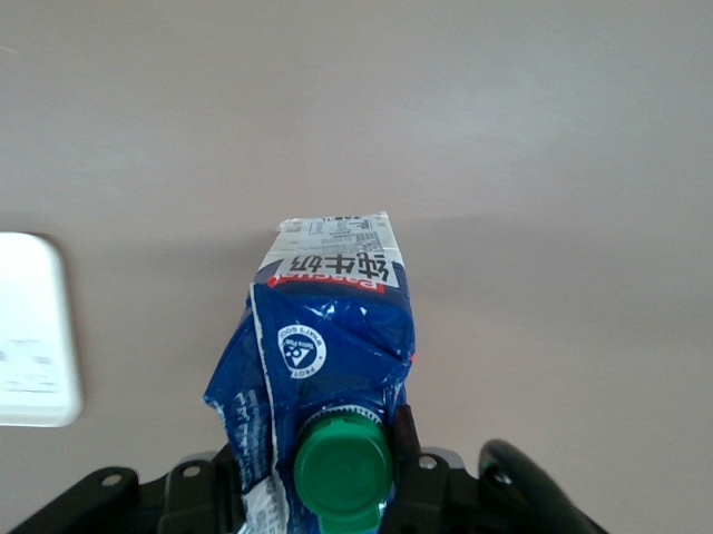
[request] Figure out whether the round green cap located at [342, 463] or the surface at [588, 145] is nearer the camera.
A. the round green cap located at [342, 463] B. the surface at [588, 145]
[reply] A
